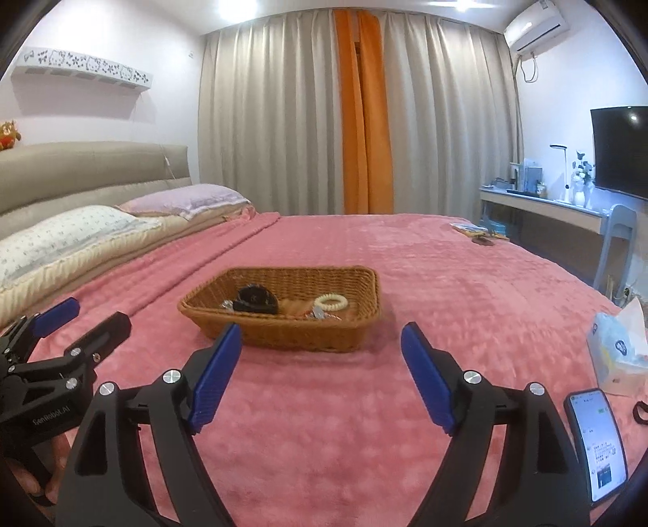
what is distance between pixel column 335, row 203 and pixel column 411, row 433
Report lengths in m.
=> Just about 2.00 m.
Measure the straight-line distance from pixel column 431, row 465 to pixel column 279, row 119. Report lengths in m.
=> approx 2.28 m
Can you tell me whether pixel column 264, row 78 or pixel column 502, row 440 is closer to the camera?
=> Pretty sure it's pixel column 502, row 440.
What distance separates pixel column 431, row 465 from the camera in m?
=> I'd say 0.14 m.
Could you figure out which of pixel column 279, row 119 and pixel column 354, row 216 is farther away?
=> Pixel column 279, row 119 sits farther back.
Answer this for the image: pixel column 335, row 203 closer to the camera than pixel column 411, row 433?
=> no
